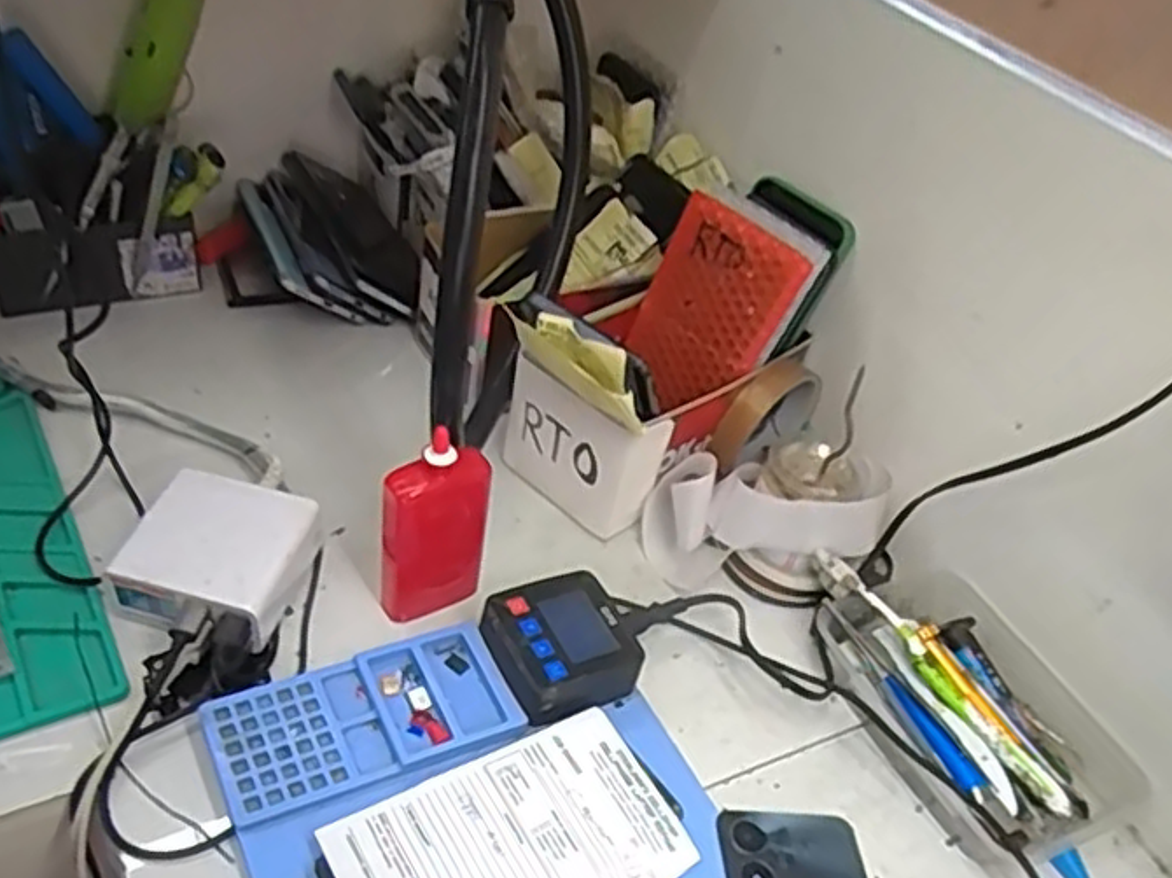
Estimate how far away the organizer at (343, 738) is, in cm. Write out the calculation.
Endpoints: (214, 771), (501, 675)
Actual size ~ 15.2 cm
Size in pixels = sqrt((501 - 214)**2 + (771 - 675)**2) = 303 px
Focal length ~ 970 px
Distance from the camera = focal length * actual size / size in pixels = 970 * 15.2 / 303 = 48.7 cm
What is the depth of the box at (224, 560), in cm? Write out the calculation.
Endpoints: (141, 517), (299, 588)
Actual size ~ 9.5 cm
Size in pixels = sqrt((299 - 141)**2 + (588 - 517)**2) = 173 px
Distance from the camera = focal length * actual size / size in pixels = 970 * 9.5 / 173 = 53.3 cm
